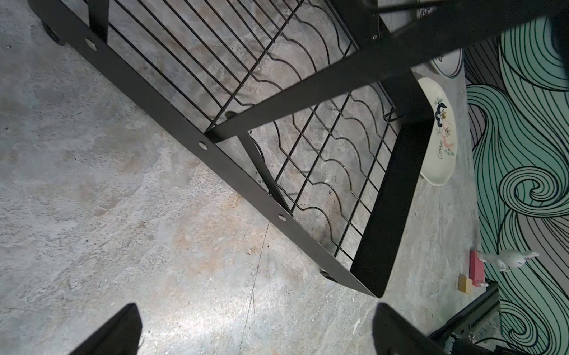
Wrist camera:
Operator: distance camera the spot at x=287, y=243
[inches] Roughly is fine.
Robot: Looks like 12 inches.
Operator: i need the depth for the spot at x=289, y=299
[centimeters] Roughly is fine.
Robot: That's 30 centimeters.
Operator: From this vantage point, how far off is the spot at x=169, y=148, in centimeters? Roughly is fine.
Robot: About 22 centimeters from the camera.
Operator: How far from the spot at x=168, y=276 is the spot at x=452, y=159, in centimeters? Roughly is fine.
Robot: 59 centimeters
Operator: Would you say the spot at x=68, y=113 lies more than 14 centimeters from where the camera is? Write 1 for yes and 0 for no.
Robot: 1
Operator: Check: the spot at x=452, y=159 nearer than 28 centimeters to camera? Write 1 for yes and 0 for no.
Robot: 0
